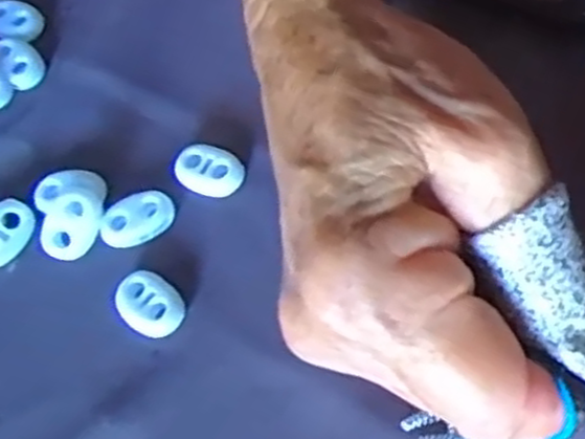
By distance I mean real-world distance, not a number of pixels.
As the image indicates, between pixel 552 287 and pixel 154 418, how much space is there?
124 mm

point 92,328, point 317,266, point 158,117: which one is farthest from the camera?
point 158,117

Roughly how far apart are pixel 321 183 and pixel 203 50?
0.461 ft

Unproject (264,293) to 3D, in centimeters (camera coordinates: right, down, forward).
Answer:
(-0.8, 2.2, 23.7)

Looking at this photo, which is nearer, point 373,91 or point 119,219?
point 373,91

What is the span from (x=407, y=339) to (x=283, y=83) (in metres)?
0.06

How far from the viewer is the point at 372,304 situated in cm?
14.6

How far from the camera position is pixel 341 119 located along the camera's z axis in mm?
158

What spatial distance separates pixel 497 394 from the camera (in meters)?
0.15

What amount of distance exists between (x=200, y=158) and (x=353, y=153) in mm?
106

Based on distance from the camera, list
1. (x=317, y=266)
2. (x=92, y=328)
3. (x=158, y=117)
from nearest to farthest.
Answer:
(x=317, y=266)
(x=92, y=328)
(x=158, y=117)

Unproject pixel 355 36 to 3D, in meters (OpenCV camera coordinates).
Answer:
(0.014, -0.039, 0.164)

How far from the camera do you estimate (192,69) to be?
0.914 feet

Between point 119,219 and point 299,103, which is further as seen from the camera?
point 119,219

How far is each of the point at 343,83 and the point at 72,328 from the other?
0.426ft

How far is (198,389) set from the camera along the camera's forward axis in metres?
0.23

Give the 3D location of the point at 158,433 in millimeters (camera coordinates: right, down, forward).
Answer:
(-36, 59, 226)

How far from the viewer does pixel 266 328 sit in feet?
0.76

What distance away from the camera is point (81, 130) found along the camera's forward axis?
0.895 ft

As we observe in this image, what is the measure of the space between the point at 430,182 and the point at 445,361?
0.04 meters

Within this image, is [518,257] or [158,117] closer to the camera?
[518,257]

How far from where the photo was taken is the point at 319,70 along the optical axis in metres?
0.17

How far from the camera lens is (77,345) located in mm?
246
